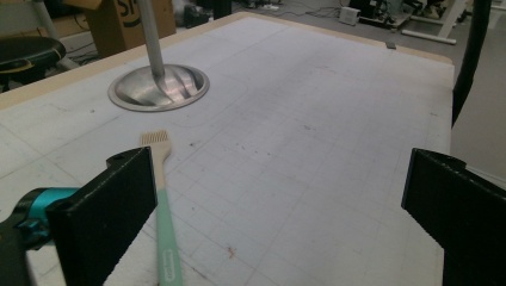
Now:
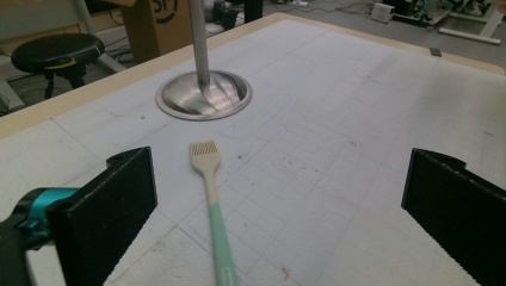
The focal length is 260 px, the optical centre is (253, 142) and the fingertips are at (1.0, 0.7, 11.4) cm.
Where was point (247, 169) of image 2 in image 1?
[199, 156]
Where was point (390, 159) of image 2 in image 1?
[342, 140]
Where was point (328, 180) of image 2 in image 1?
[280, 162]
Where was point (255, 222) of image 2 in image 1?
[203, 205]
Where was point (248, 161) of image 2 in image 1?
[200, 148]
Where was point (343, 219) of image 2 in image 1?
[292, 198]
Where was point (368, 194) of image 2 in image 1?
[318, 173]
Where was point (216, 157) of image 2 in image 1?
[167, 146]
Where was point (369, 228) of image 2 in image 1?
[318, 204]
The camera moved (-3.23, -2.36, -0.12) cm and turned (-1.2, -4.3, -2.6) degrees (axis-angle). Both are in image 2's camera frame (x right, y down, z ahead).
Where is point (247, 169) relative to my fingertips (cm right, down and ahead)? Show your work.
In image 1: (199, 156)
Lens distortion: small
Without the rotation = (199, 156) rotated by (1.2, 4.3, 2.6) degrees = (219, 148)
Parallax in x = 219 - 247 = -28 px
Pixels from centre = 219 - 253 = -34 px
Depth = (focal length * move right - pixels from centre * move ahead) / parallax = (260 * (-3.23) - (-34) * (-0.12)) / (-28) = (-839.8 - 4.08) / (-28) = -843.88 / (-28) = 30.1 cm
Right of the camera = (x - centre x) * depth / focal length = (247 - 253) * 30.1 / 260 = -0.7 cm
Down from the camera = (y - centre y) * depth / focal length = (169 - 142) * 30.1 / 260 = 3.1 cm
From the fingertips = (right, down, depth) - fingertips = (-0.7, 3.1, 30.1) - (1.0, 0.7, 11.4) = (-1.7, 2.4, 18.7) cm
Between the fingers? no
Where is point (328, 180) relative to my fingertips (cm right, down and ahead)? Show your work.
In image 1: (280, 162)
Lens distortion: small
Without the rotation = (280, 162) rotated by (1.2, 4.3, 2.6) degrees = (299, 158)
Parallax in x = 299 - 328 = -29 px
Pixels from centre = 299 - 253 = 46 px
Depth = (focal length * move right - pixels from centre * move ahead) / parallax = (260 * (-3.23) - 46 * (-0.12)) / (-29) = (-839.8 - (-5.52)) / (-29) = -834.28 / (-29) = 28.8 cm
Right of the camera = (x - centre x) * depth / focal length = (328 - 253) * 28.8 / 260 = 8.3 cm
Down from the camera = (y - centre y) * depth / focal length = (180 - 142) * 28.8 / 260 = 4.2 cm
From the fingertips = (right, down, depth) - fingertips = (8.3, 4.2, 28.8) - (1.0, 0.7, 11.4) = (7.3, 3.5, 17.4) cm
Between the fingers? no
